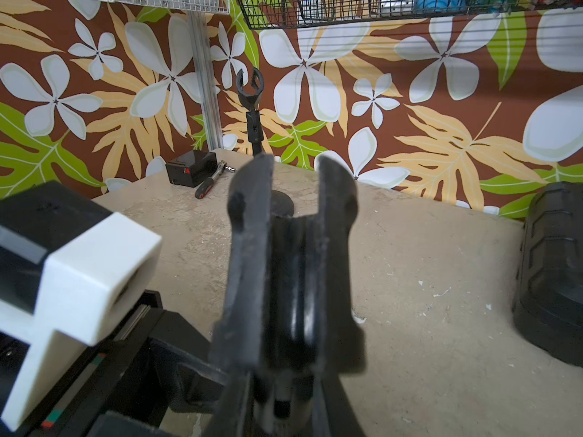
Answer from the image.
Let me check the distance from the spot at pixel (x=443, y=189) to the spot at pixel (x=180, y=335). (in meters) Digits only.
0.55
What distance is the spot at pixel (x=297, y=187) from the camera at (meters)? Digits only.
0.55
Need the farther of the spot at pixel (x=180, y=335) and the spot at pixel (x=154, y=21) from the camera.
spot at pixel (x=154, y=21)
